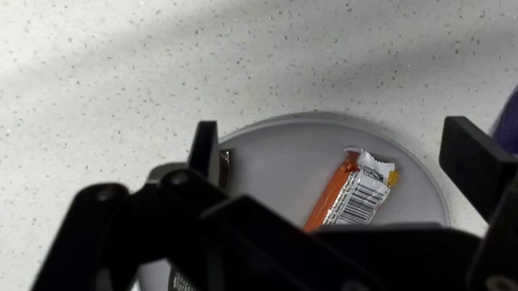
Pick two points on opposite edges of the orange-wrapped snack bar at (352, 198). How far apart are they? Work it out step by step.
Actual size ≈ 4.2 cm
Edge pixels: (327, 185), (376, 211)
Size in pixels = √((376 - 327)² + (211 - 185)²) = 55 px
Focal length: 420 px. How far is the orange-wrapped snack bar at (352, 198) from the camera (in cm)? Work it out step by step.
Distance from the camera = focal length × actual size / size in pixels = 420 × 4.2 / 55 = 32.1 cm
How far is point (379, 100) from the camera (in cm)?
32.2
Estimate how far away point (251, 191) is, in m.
0.336
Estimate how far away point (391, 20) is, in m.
0.300
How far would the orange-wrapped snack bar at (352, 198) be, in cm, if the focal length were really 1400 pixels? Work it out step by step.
Distance from the camera = focal length × actual size / size in pixels = 1400 × 4.2 / 55 = 106.9 cm
